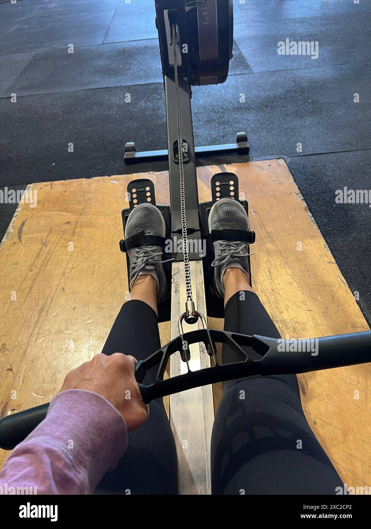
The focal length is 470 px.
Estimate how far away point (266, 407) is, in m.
0.72
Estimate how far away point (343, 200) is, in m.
1.42
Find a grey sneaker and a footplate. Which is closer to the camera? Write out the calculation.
Grey sneaker: pixel (147, 253), depth ≈ 104.4 cm
Footplate: pixel (218, 192), depth ≈ 116.5 cm
Compare the depths: 104.4 < 116.5
Closer: grey sneaker
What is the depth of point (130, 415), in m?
0.60
